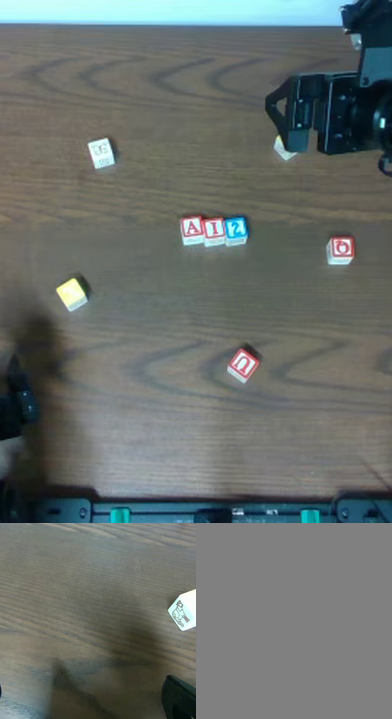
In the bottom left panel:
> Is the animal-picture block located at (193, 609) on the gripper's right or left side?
Right
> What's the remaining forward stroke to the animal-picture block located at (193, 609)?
Roughly 9.0 cm
